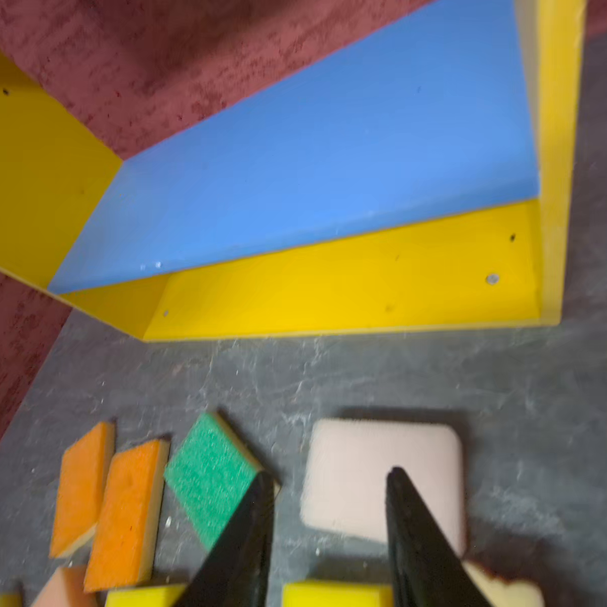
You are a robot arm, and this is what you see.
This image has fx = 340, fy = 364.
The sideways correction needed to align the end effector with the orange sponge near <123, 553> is 18.9cm left.
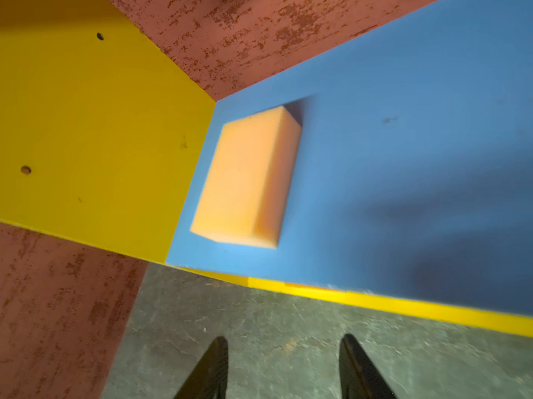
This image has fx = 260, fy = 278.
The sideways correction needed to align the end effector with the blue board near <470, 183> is 10.1cm right.
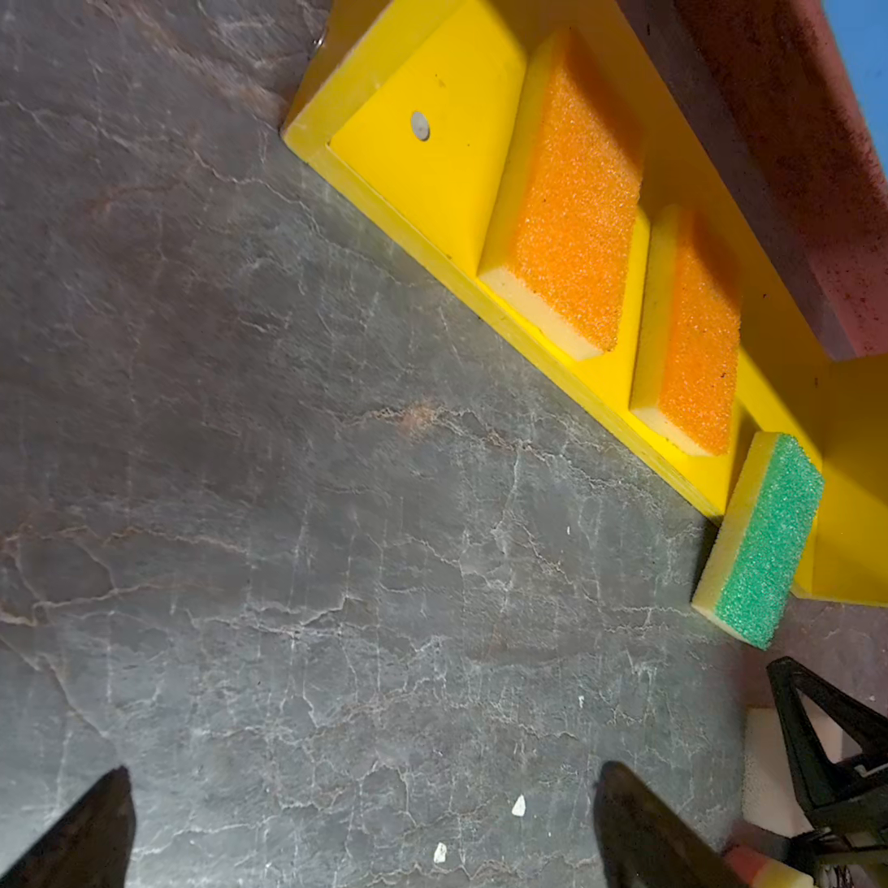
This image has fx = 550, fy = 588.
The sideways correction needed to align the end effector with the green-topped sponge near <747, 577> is 23.9cm right.
